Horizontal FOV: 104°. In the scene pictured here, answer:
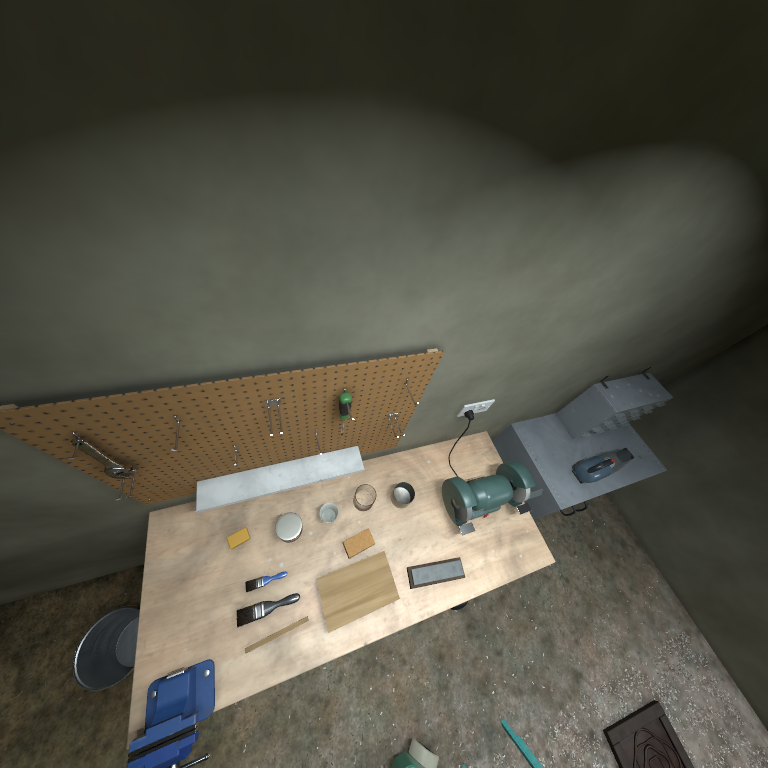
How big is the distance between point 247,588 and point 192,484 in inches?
16.01

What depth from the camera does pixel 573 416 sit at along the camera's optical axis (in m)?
1.581

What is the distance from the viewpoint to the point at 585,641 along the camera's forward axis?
1.859 m

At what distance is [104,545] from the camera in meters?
1.265

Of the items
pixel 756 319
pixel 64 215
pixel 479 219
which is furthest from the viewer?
pixel 756 319

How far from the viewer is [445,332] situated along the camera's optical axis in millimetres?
750

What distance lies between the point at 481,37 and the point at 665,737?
304.3 cm

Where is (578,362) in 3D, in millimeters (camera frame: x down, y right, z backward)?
(-85, 767, -1179)

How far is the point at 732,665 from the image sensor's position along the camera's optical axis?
186.9cm

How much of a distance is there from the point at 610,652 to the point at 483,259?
2581mm

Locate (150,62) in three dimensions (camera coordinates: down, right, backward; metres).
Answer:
(-0.293, -0.213, -0.273)

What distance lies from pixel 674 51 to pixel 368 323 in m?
0.571

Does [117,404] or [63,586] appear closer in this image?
[117,404]

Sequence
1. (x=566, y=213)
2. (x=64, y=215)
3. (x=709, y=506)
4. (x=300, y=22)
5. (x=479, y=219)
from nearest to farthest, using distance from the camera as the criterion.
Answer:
(x=300, y=22)
(x=64, y=215)
(x=479, y=219)
(x=566, y=213)
(x=709, y=506)

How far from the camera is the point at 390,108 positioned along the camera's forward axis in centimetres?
35.2

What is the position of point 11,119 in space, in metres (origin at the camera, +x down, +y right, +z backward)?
(-0.243, -0.343, -0.275)

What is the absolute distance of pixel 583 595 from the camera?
6.579ft

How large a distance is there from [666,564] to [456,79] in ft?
10.164

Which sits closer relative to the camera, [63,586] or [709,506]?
[63,586]

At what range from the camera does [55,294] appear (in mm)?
408

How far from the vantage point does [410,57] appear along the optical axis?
32.1 centimetres

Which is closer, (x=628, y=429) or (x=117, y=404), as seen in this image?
(x=117, y=404)

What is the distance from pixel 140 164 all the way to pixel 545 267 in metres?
0.709
